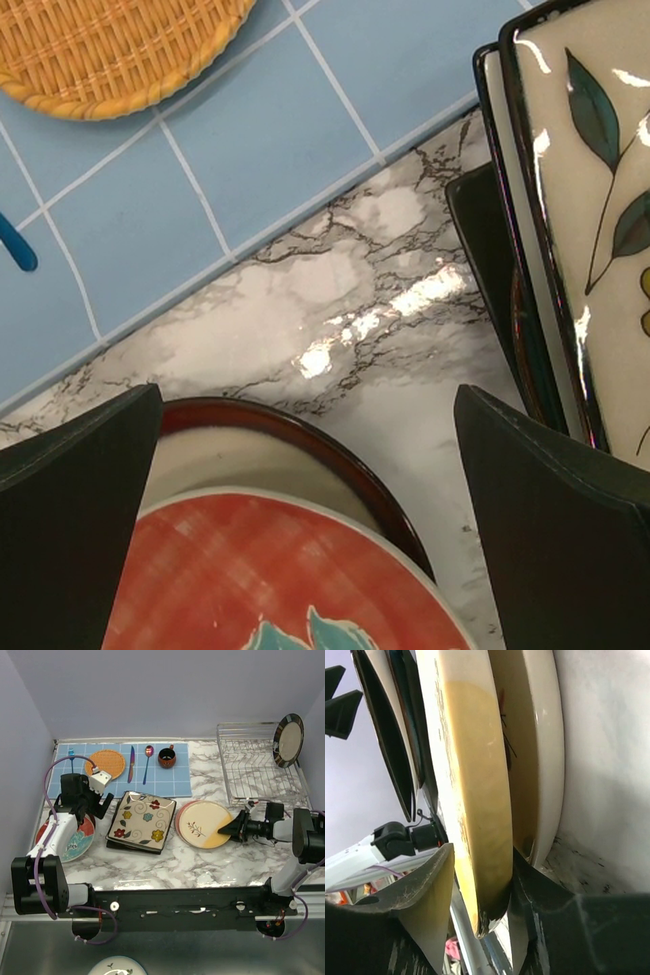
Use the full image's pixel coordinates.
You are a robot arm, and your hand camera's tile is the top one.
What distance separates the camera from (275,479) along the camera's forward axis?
0.808 ft

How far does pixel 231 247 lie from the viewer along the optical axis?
256 mm

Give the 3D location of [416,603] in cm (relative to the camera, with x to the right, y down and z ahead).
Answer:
(3.5, 10.7, 20.2)

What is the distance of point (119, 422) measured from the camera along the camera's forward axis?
0.402 feet

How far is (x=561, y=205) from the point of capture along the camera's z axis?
0.167 m

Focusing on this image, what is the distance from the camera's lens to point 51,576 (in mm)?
92

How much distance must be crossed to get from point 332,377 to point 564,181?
130 millimetres

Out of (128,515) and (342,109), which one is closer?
(128,515)

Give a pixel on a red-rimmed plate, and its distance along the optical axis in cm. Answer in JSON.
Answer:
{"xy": [257, 440], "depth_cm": 24.6}

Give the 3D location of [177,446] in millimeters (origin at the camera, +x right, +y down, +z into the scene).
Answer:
(-71, 59, 257)

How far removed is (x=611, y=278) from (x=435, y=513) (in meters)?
0.130

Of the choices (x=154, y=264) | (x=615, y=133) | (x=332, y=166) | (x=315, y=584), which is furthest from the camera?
(x=154, y=264)

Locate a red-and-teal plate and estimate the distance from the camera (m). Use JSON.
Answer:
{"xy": [272, 576], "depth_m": 0.230}

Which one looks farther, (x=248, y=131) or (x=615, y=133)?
(x=248, y=131)

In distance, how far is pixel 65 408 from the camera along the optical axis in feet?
0.942

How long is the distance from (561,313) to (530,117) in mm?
63

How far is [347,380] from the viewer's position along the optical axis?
24.7 centimetres

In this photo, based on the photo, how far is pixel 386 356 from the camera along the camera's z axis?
0.795ft
